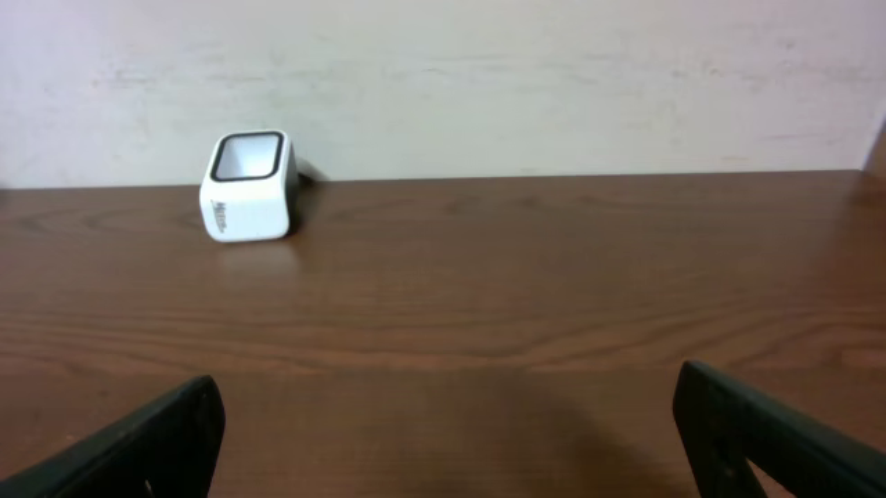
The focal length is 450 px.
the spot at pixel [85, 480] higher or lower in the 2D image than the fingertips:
lower
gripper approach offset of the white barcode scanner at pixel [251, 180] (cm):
37.7
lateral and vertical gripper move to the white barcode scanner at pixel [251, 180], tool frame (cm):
left 19.7, down 5.8
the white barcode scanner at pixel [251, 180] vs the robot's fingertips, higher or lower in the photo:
higher
